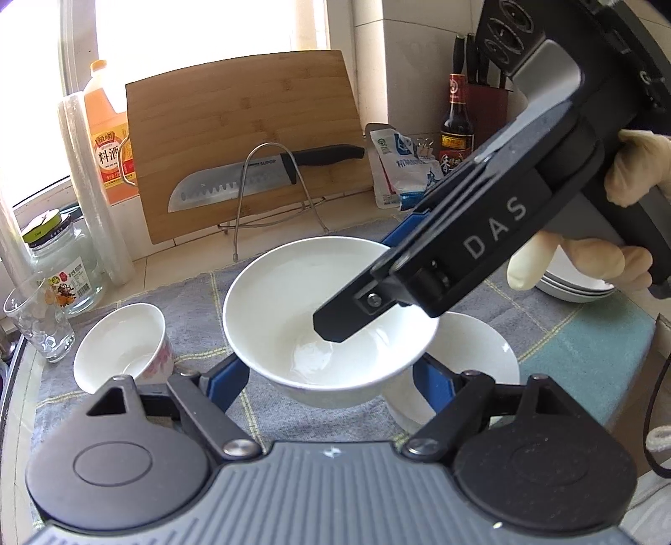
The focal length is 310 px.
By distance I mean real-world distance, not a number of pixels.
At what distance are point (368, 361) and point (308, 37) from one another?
67.3 cm

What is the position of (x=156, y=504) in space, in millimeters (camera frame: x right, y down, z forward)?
(-30, 38, 37)

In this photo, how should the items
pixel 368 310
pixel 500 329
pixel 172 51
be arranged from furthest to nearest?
pixel 172 51
pixel 500 329
pixel 368 310

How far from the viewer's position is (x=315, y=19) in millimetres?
491

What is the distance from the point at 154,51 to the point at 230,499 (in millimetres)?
675

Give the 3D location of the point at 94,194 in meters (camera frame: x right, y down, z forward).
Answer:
(-0.333, -0.121, 0.335)

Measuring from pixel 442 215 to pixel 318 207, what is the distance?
1.604 ft

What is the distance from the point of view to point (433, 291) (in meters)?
0.08

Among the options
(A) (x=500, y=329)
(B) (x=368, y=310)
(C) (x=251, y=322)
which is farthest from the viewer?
(A) (x=500, y=329)

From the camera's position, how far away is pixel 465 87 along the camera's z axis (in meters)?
0.46

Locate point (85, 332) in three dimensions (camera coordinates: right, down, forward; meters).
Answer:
(-0.332, 0.069, 0.322)

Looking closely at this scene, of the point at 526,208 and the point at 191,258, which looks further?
the point at 191,258

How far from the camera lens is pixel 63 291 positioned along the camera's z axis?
0.32m

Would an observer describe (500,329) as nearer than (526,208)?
No

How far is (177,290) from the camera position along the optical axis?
37.9cm

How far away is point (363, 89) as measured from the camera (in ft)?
1.88

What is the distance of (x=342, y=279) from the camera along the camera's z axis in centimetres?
19.1

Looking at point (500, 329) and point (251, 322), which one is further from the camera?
point (500, 329)

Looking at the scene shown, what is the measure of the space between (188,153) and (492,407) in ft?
1.45

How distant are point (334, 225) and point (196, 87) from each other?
30.9cm

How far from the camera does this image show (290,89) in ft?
1.36

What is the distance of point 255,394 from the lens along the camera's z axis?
10.15 inches

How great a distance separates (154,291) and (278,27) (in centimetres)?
57.4
